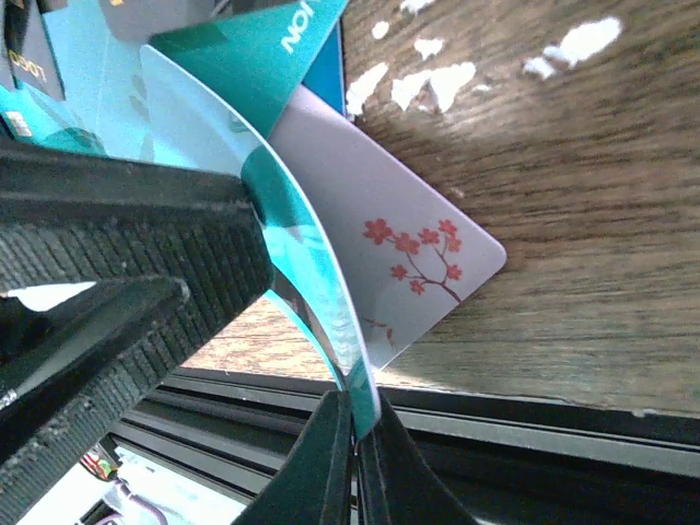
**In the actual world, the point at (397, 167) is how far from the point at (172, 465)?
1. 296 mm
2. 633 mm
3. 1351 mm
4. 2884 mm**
1

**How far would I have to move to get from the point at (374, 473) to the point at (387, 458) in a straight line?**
7 mm

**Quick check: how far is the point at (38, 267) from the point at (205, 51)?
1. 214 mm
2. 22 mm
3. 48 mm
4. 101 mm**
3

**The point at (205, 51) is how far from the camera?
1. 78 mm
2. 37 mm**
1

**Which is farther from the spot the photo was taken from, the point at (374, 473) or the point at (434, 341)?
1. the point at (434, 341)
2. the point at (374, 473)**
1

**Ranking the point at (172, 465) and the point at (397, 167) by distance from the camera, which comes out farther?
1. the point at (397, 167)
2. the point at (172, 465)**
2

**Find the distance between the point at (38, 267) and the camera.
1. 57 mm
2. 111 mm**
1

